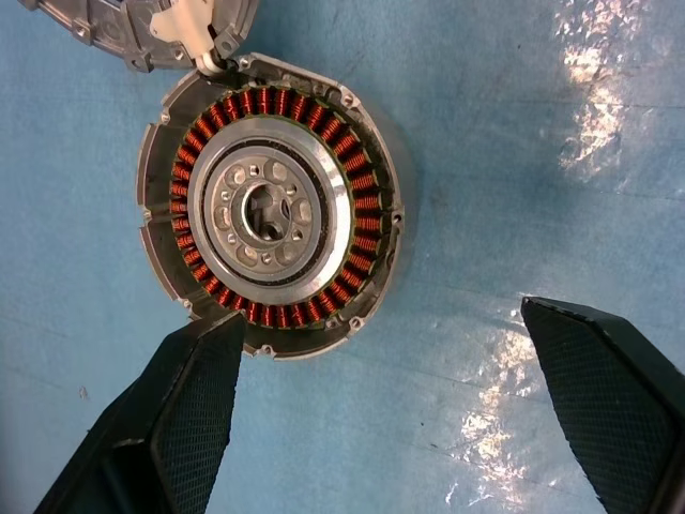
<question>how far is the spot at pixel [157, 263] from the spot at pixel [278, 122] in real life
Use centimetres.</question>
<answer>Around 6.9 cm</answer>
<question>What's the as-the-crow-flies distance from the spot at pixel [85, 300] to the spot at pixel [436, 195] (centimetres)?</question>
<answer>Around 19.4 cm</answer>
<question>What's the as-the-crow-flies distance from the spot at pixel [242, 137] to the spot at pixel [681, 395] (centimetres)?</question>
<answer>Around 11.9 cm</answer>
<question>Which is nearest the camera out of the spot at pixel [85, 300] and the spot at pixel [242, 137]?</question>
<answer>The spot at pixel [242, 137]</answer>
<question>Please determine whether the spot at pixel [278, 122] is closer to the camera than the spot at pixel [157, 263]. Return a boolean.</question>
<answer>True</answer>
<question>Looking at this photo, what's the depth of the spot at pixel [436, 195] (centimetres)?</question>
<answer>Around 14.0 cm</answer>
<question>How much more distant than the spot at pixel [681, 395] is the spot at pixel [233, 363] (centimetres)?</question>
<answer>Around 3.6 cm</answer>
